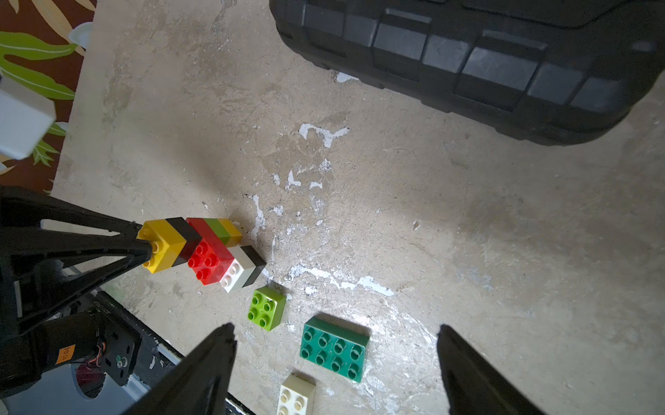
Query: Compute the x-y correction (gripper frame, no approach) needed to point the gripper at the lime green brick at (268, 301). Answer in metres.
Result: left by 0.068, down by 0.108
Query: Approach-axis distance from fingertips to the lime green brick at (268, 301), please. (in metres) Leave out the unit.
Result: 0.117
